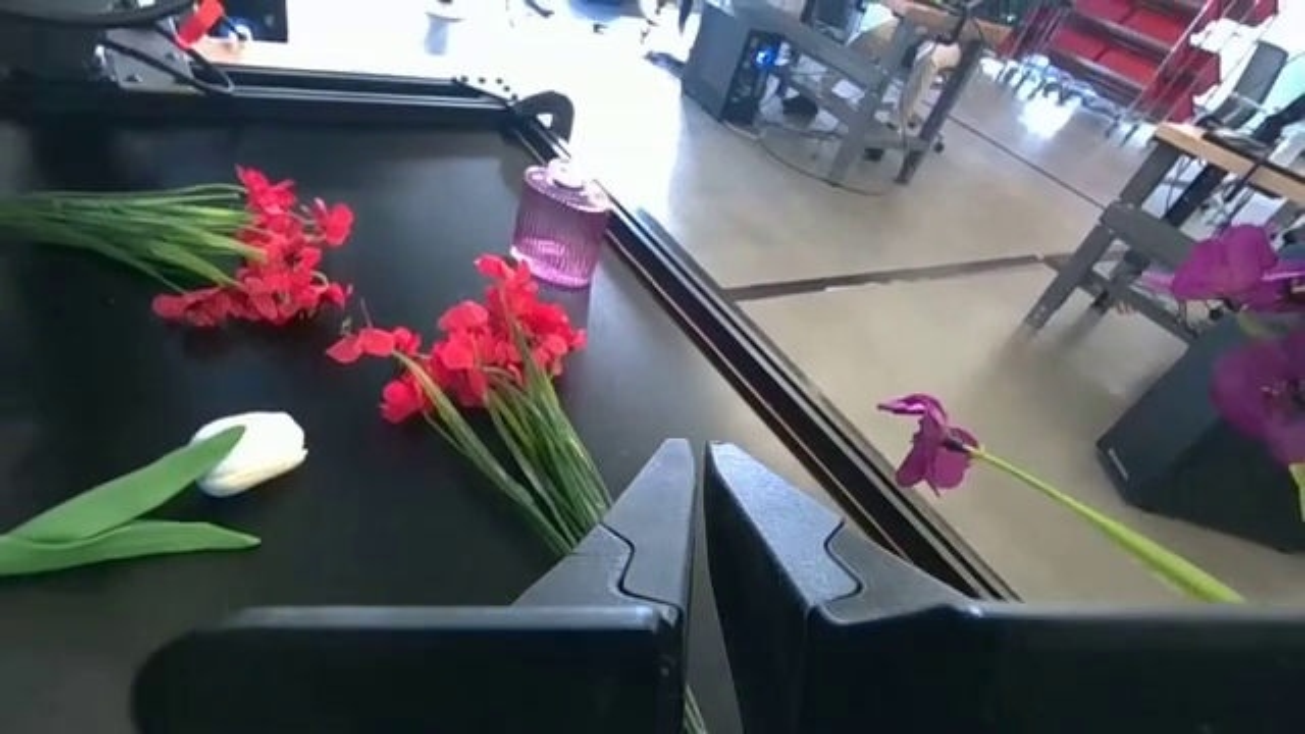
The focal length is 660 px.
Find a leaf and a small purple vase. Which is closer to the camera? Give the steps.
Leaf: at (125, 498), depth ≈ 25.7 cm
Small purple vase: at (563, 211), depth ≈ 46.3 cm
Depths: 25.7 < 46.3
Answer: leaf
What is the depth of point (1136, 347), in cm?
268.7
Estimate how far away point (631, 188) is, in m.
2.59
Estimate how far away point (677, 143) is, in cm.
307.7
